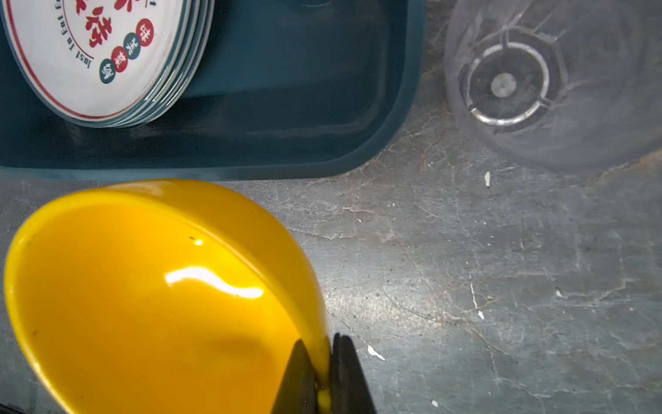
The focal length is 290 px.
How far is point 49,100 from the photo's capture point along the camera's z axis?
226 mm

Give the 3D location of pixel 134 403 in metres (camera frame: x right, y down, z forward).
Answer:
(-0.081, 0.076, 0.122)

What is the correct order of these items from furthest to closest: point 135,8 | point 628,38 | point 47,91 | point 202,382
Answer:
point 47,91 → point 135,8 → point 628,38 → point 202,382

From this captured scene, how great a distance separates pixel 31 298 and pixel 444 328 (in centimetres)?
22.9

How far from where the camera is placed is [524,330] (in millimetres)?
208

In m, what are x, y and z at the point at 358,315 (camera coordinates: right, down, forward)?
(0.021, 0.080, 0.240)

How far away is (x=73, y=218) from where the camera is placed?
9.0 cm

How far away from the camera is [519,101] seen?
0.181m

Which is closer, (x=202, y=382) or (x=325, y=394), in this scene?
(x=325, y=394)

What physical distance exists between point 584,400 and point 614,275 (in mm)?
82

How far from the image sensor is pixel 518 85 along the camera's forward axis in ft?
0.587

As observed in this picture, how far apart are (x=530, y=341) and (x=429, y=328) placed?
0.064 metres

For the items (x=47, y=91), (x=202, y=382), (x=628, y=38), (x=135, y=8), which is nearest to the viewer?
(x=202, y=382)

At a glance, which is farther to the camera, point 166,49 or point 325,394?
point 166,49

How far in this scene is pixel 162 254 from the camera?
120mm

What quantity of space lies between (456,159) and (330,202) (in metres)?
0.094

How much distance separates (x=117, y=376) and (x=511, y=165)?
0.233 metres

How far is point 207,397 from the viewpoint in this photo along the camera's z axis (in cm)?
12.9

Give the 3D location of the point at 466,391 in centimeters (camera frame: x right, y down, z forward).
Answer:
(9.9, 12.6, 22.8)

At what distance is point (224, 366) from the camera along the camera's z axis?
132mm

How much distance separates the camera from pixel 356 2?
0.186 metres

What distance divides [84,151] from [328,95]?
243 mm

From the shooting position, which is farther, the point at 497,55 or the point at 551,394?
the point at 551,394
